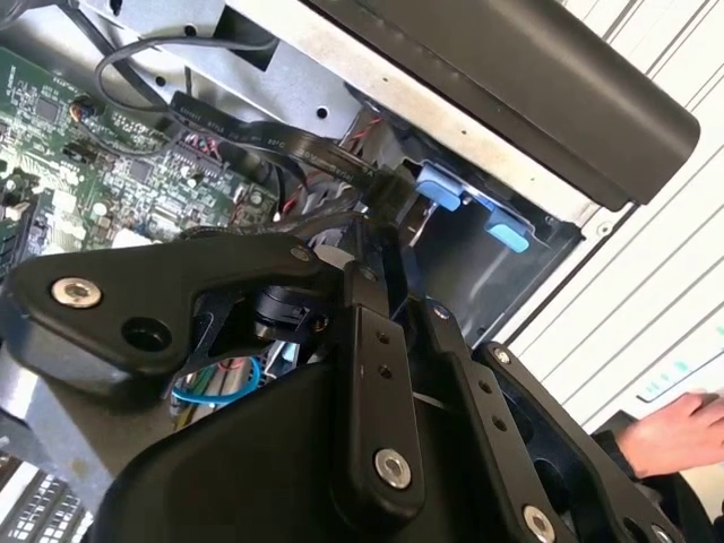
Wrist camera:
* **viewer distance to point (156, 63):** 26.6 cm
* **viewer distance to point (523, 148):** 13.7 cm
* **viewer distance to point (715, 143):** 30.8 cm
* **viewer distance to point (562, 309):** 37.2 cm
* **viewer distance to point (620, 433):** 62.9 cm
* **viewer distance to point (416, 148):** 15.5 cm
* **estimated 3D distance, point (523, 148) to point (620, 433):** 64.6 cm
